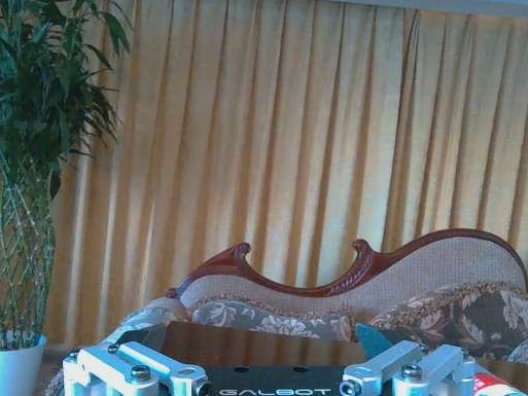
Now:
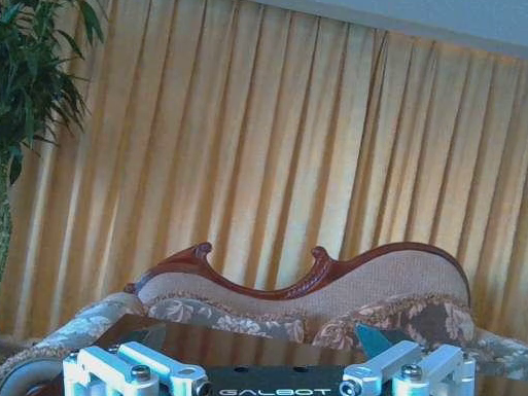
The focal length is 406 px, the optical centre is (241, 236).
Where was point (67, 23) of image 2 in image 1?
[94, 36]
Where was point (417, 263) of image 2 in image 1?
[466, 251]
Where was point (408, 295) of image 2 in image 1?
[459, 285]
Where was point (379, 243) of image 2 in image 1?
[423, 232]
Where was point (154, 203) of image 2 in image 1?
[190, 206]
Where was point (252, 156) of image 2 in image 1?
[284, 152]
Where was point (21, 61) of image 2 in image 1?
[53, 78]
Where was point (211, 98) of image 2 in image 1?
[239, 97]
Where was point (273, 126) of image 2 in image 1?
[303, 119]
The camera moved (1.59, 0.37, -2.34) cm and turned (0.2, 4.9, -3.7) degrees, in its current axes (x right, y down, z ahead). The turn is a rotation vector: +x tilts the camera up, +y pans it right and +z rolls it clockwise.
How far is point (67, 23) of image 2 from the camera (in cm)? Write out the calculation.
In image 1: (94, 36)
Lens distortion: small
With the camera's turn undone = (94, 36) rotated by (-0.2, -4.9, 3.7) degrees = (68, 20)
Parallax in y = 20 - 23 = -3 px, too small to triangulate
Estimated depth ≈ 239.2 cm
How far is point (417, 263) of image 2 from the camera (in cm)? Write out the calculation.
In image 1: (466, 251)
Lens distortion: small
With the camera's turn undone = (466, 251) rotated by (-0.2, -4.9, 3.7) degrees = (421, 265)
Parallax in x = 421 - 417 = 4 px, too small to triangulate
Estimated depth ≈ 198.9 cm
